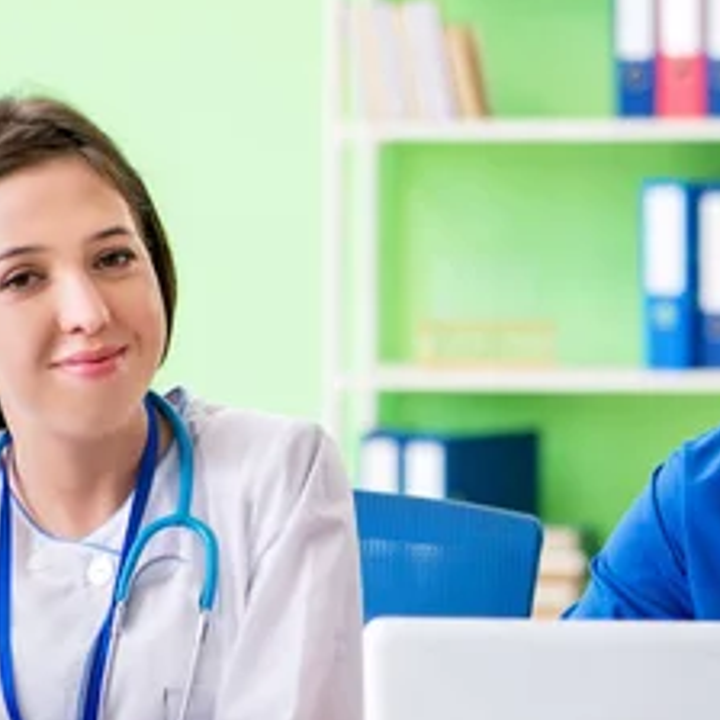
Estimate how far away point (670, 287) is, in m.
5.873
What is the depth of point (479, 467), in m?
5.962
